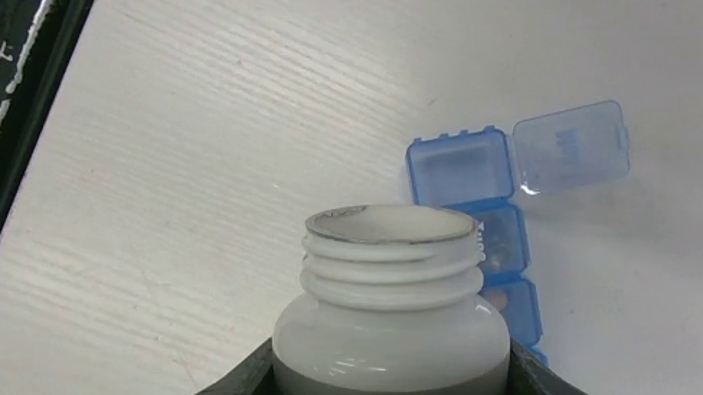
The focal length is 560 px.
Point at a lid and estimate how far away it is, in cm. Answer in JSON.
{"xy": [571, 149], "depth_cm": 20.3}
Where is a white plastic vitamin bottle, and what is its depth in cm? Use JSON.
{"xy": [392, 352], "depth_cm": 9.7}
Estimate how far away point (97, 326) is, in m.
0.224
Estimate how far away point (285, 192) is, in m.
0.226
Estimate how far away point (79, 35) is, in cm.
22.0
